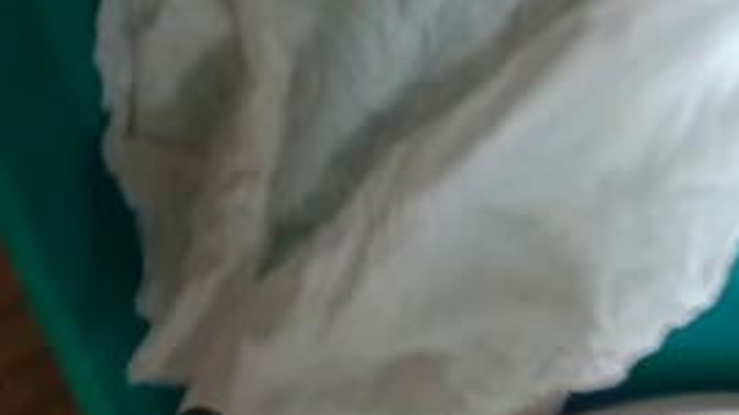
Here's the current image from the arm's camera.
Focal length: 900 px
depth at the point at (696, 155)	5.5 in.
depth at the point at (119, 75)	6.6 in.
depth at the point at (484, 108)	5.3 in.
